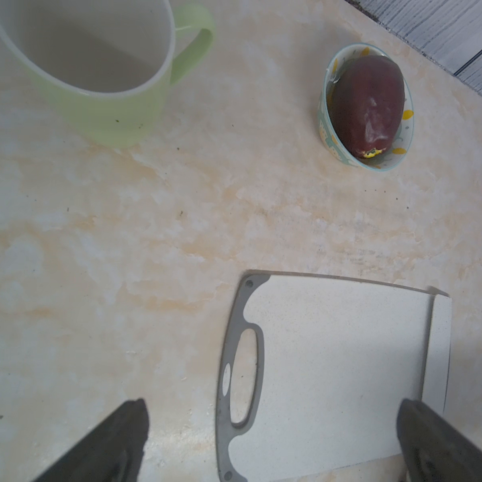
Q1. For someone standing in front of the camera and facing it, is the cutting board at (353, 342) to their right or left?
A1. Left.

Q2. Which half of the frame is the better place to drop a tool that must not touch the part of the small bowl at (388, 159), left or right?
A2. Left.

